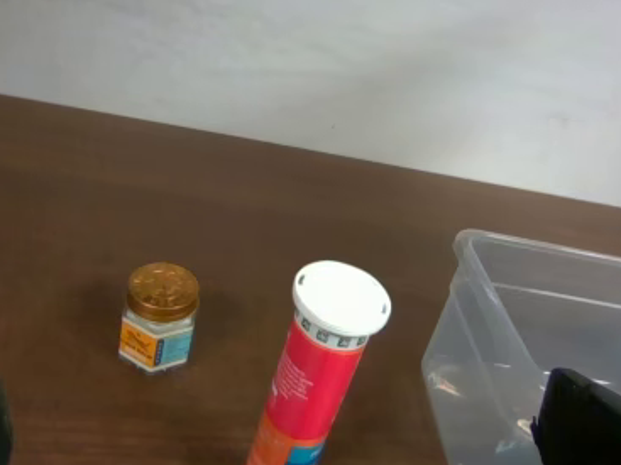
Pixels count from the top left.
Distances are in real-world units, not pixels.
What's the distance between the point at column 14, row 153 and the point at column 127, row 247? It's about 0.166 meters.
Let me check the distance from the point at column 313, row 281 to the point at column 117, row 76. Approximately 0.474 meters.
How far is the point at column 14, row 153 from where the picture was taken? Depth: 0.473 meters.
As seen in the photo, which lies farther from the camera: the point at column 127, row 247 or the point at column 413, row 105? The point at column 413, row 105, I'd say.
Estimate, in the real 3D scene, the distance from the point at column 610, row 249 to the point at column 5, row 71. The distance is about 0.682 meters.
Does the camera see the point at column 5, row 71 from a shorter distance than the point at column 313, row 281? No
I want to know how far the point at column 610, row 249 is from the camera. About 0.623 meters from the camera.
